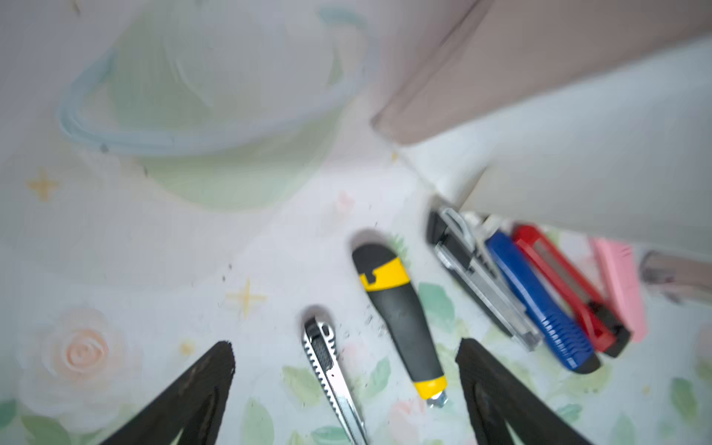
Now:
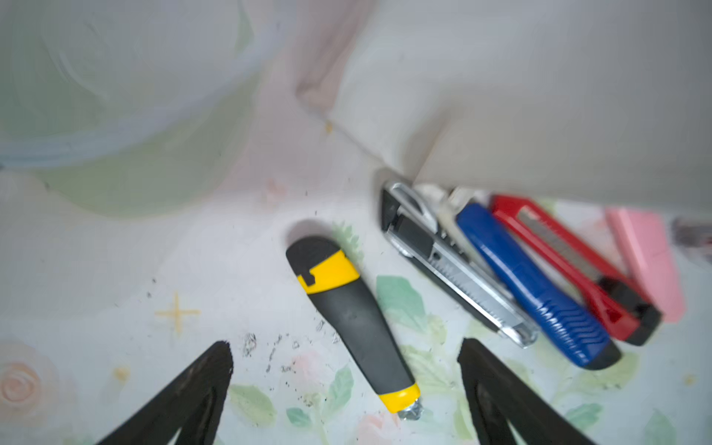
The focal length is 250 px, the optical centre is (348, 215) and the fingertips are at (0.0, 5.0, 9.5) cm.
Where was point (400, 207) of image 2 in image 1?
[447, 227]
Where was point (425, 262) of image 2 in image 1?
[463, 274]
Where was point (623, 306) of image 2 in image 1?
[605, 325]
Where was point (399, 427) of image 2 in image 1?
[424, 414]
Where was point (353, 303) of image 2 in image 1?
[404, 303]
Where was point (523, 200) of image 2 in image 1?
[538, 234]
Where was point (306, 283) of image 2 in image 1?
[368, 281]
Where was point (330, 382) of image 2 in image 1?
[371, 370]
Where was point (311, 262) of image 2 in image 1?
[374, 264]
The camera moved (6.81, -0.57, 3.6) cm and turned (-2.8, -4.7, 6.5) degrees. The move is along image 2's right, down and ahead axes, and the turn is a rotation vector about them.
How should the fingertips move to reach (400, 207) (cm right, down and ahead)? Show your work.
Match in image 1: (447, 227)
Lens distortion: small
Without the rotation = (447, 227) rotated by (2.8, 4.7, -6.5) degrees = (472, 202)
Shift in x = 472 - 400 = 72 px
Pixels from centre = 472 - 348 = 124 px
Depth = (focal length * move right - pixels from centre * move ahead) / shift = (250 * 6.81 - 124 * 3.6) / 72 = (1702.5 - 446.4) / 72 = 1256.1 / 72 = 17.4 cm
Right of the camera = (x - centre x) * depth / focal length = (400 - 348) * 17.4 / 250 = 3.6 cm
Down from the camera = (y - centre y) * depth / focal length = (207 - 215) * 17.4 / 250 = -0.6 cm
From the fingertips = (right, down, depth) - fingertips = (3.6, -0.6, 17.4) - (0.0, 5.0, 9.5) = (3.6, -5.6, 7.9) cm
Is that point where the fingertips would close? no
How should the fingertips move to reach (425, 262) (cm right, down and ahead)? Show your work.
Match in image 1: (463, 274)
Lens distortion: small
Without the rotation = (463, 274) rotated by (2.8, 4.7, -6.5) degrees = (493, 249)
Shift in x = 493 - 425 = 68 px
Pixels from centre = 493 - 348 = 145 px
Depth = (focal length * move right - pixels from centre * move ahead) / shift = (250 * 6.81 - 145 * 3.6) / 68 = (1702.5 - 522) / 68 = 1180.5 / 68 = 17.4 cm
Right of the camera ~ 5.4 cm
Down from the camera ~ 3.0 cm
From the fingertips = (right, down, depth) - fingertips = (5.4, 3.0, 17.4) - (0.0, 5.0, 9.5) = (5.4, -2.0, 7.9) cm
Is that point where the fingertips would close? no
